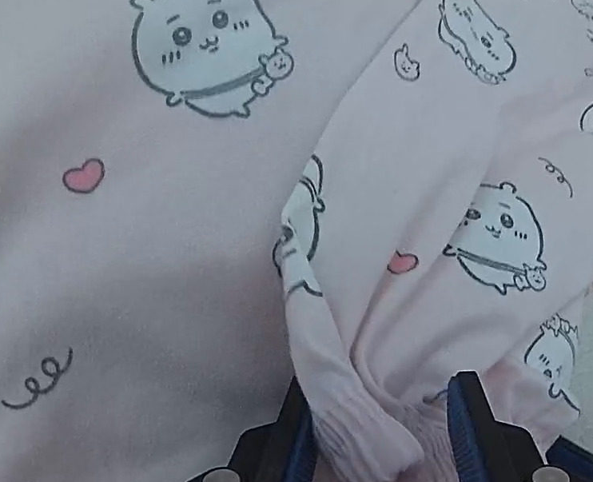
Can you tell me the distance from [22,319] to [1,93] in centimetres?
4.6

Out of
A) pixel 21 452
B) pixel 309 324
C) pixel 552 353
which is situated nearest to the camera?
pixel 21 452

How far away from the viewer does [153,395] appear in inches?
3.75

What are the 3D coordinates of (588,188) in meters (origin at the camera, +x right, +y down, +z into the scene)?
(0.103, -0.020, 0.153)

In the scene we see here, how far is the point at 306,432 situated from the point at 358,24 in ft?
0.36

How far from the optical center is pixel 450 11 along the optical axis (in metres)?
0.15

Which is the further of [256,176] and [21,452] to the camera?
[256,176]

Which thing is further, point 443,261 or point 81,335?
point 443,261

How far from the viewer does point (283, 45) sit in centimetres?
11.9

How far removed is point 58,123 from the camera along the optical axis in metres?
0.09

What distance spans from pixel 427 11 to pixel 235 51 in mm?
69

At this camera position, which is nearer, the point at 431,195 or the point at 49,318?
the point at 49,318

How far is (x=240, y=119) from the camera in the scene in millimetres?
112

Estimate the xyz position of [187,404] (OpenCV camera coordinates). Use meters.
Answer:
(-0.024, 0.034, 0.098)

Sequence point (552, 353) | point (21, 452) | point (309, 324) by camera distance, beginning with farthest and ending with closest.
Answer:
point (552, 353) > point (309, 324) > point (21, 452)

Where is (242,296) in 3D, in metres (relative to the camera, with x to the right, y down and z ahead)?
(-0.012, 0.012, 0.107)

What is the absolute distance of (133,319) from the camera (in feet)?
0.31

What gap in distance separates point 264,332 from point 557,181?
11.0 cm

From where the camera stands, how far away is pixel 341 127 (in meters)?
0.12

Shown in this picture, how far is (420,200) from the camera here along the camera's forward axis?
12.7cm

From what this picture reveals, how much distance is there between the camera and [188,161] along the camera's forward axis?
105 mm
